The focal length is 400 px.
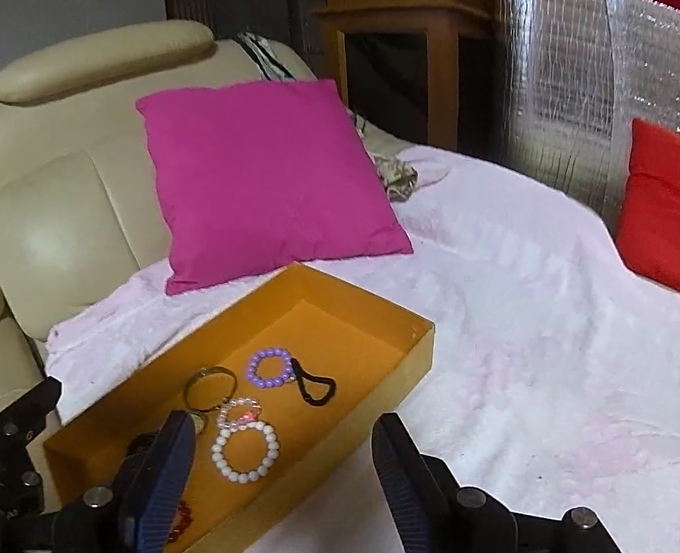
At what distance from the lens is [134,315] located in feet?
1.726

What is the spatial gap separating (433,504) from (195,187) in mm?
562

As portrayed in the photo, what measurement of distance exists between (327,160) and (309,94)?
0.155m

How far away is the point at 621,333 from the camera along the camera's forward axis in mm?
465

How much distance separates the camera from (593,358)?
42.5cm

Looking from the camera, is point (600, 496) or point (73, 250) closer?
point (600, 496)

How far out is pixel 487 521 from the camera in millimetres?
72

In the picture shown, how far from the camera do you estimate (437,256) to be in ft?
2.152

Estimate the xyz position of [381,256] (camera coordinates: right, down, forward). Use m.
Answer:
(0.067, -0.032, 0.647)

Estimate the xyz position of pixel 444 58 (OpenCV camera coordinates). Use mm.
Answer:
(274, -536, 870)

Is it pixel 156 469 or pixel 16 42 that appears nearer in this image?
pixel 156 469

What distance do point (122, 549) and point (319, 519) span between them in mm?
264

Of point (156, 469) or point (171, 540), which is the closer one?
point (156, 469)

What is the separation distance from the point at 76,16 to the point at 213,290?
162.16 inches

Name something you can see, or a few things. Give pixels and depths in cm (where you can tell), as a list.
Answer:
- orange cardboard box (411,363): 35.5 cm
- white pearl bracelet (244,451)
- purple bead bracelet (269,368)
- cream leather sofa (44,166): 55.5 cm
- white blanket (567,375): 40.3 cm
- black hair tie (315,388)

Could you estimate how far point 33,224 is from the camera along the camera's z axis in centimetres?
50.9

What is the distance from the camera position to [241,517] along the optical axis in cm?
24.1

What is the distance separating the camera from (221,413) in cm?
36.7
